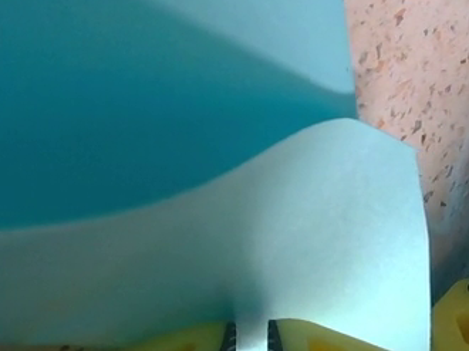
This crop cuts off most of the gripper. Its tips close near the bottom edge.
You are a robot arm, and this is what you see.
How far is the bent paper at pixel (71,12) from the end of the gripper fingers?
0.063 m, roughly.
